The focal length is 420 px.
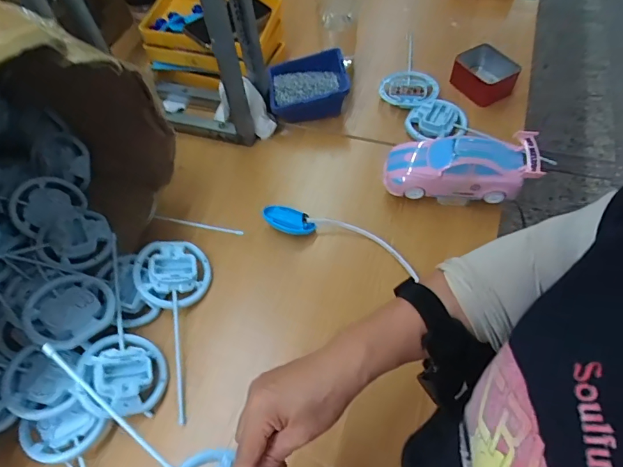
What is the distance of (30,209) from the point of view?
616mm

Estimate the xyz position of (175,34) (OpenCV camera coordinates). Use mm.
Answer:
(-235, -343, 725)

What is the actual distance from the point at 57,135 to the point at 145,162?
15.7 centimetres

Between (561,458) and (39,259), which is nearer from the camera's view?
(561,458)

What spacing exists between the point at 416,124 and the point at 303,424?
21.15 inches

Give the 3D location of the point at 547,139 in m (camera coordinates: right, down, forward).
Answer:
(0.883, -0.351, 1.599)

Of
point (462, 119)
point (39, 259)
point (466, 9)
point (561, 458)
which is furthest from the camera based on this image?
point (466, 9)

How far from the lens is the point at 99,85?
1.919 ft

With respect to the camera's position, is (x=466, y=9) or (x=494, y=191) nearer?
(x=494, y=191)

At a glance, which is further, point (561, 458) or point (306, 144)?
point (306, 144)

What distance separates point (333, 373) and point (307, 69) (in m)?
0.570

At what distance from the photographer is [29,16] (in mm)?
420

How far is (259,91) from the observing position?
695mm

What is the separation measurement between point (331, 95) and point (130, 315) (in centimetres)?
45.3

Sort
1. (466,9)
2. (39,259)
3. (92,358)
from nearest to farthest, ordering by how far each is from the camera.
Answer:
1. (92,358)
2. (39,259)
3. (466,9)

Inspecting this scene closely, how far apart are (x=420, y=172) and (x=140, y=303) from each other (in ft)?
1.420

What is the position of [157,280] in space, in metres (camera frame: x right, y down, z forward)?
(-0.209, 0.063, 0.563)

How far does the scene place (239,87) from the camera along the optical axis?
66.4 centimetres

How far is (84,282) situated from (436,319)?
45.7cm

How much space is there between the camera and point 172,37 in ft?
2.394

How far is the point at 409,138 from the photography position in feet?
2.313

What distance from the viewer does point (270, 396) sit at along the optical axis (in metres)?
0.316

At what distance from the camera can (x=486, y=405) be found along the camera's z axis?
0.205 meters
